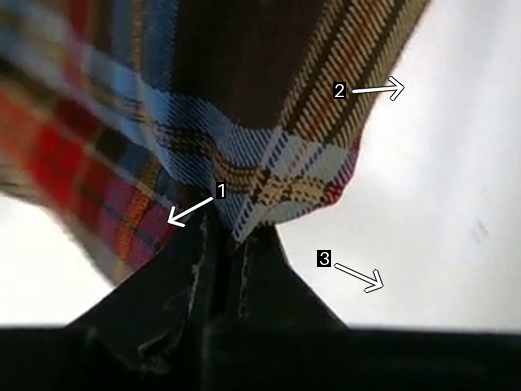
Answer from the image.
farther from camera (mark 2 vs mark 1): Mark 2.
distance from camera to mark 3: 35.2 cm.
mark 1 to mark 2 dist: 19.4 cm.
